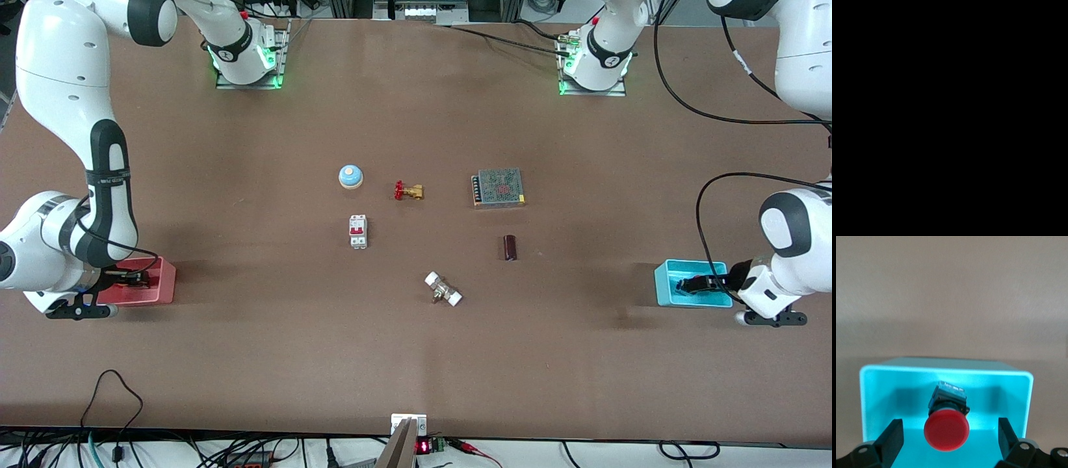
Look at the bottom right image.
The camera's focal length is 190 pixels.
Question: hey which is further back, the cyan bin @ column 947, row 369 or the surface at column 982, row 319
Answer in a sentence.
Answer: Depth comparison of the cyan bin @ column 947, row 369 and the surface at column 982, row 319: the farther is the surface at column 982, row 319.

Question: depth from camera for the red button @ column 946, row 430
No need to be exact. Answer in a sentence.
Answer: Along the camera's viewing axis, the red button @ column 946, row 430 is 15 cm out.

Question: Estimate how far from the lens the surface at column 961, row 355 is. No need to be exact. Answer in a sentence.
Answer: The surface at column 961, row 355 lies at roughly 22 cm from the camera.

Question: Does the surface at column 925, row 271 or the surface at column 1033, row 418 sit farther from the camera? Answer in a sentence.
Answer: Of the surface at column 925, row 271 and the surface at column 1033, row 418, the more distant from the viewpoint is the surface at column 1033, row 418.

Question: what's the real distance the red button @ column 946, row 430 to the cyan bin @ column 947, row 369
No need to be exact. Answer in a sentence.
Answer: The red button @ column 946, row 430 and the cyan bin @ column 947, row 369 are 5 cm apart.

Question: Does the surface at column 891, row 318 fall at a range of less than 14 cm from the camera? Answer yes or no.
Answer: No

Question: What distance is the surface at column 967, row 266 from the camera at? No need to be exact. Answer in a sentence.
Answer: From the viewpoint of this photo, the surface at column 967, row 266 is 20 cm away.

